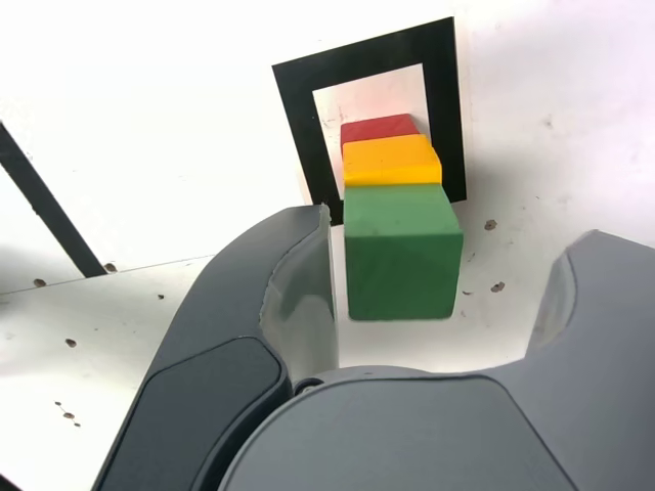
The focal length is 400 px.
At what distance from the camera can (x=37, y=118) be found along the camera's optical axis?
239 millimetres

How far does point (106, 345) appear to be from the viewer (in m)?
0.347

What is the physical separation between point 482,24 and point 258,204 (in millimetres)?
163

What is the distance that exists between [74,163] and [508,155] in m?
0.272

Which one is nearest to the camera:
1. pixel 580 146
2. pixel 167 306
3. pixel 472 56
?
pixel 472 56

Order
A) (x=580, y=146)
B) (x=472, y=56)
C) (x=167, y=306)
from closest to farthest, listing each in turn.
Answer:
(x=472, y=56), (x=580, y=146), (x=167, y=306)

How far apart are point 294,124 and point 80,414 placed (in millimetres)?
382

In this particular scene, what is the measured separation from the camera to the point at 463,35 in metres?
0.205

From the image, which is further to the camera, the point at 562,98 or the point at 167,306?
the point at 167,306

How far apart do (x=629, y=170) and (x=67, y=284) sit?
0.401m

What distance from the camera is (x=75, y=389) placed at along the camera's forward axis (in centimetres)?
38.5

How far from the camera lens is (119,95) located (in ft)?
0.754

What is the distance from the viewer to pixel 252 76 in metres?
0.221

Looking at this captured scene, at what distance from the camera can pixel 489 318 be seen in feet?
1.021

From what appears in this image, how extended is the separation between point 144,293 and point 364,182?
0.743ft

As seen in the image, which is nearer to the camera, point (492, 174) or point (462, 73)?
point (462, 73)

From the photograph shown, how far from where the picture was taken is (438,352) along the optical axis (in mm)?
334

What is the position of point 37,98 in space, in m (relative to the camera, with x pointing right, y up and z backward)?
(-0.169, 0.087, -0.233)

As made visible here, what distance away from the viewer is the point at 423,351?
33.5cm

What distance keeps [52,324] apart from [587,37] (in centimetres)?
42.7

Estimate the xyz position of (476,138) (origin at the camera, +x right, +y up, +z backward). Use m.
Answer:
(0.090, 0.063, -0.234)

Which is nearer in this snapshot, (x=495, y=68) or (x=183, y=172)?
(x=495, y=68)

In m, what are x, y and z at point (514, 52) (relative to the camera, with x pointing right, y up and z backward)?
(0.100, 0.102, -0.209)
